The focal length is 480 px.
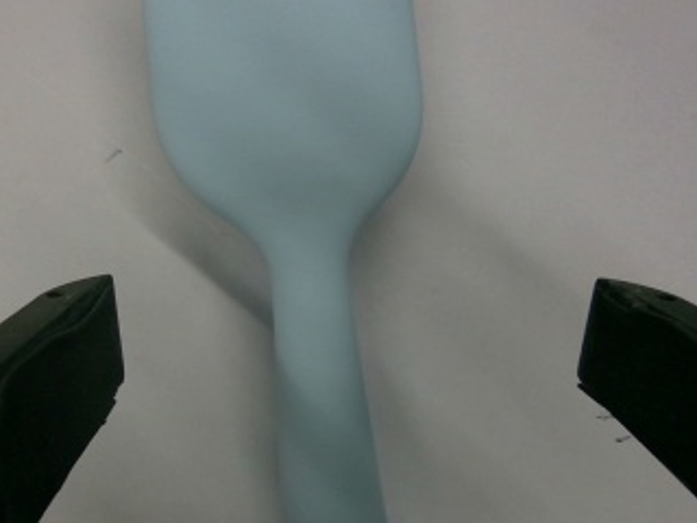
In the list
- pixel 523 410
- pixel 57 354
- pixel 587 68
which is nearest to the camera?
pixel 57 354

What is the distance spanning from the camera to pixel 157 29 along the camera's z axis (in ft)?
0.370

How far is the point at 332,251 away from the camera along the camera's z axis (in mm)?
119

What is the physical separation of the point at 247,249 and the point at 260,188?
3.7 cm

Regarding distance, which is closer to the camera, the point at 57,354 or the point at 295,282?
the point at 57,354

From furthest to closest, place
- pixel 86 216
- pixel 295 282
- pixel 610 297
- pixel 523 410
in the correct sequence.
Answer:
pixel 523 410, pixel 86 216, pixel 295 282, pixel 610 297

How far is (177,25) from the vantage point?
0.113m

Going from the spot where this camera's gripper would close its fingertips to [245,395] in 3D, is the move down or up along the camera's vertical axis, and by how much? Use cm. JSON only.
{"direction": "down", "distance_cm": 3.5}

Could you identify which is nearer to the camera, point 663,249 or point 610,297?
point 610,297

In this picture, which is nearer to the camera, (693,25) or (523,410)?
(523,410)

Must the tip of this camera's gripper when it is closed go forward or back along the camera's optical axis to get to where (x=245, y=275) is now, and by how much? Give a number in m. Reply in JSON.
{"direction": "forward", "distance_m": 0.035}

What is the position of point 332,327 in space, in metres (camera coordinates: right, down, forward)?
(-0.004, 0.017, 0.119)

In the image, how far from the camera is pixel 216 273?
146 mm

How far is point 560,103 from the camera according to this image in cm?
17.7

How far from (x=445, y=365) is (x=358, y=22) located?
0.105 metres

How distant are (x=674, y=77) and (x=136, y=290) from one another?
208 millimetres

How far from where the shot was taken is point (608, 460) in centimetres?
16.4

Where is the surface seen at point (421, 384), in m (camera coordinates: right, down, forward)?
(0.023, 0.040, 0.155)

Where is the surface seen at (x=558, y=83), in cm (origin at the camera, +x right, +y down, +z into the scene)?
(7.5, -6.4, 17.8)

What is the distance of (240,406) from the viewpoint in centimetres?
14.3

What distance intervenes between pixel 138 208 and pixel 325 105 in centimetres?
6.9

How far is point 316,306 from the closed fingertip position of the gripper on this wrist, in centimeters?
1.0

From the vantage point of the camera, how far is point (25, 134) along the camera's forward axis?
0.455ft

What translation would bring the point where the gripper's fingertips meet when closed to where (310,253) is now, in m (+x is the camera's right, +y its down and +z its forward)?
(-0.008, -0.008, 0.005)

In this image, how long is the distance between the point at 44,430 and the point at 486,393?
13.1 centimetres

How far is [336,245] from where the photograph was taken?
120 mm

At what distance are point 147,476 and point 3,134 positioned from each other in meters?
0.114
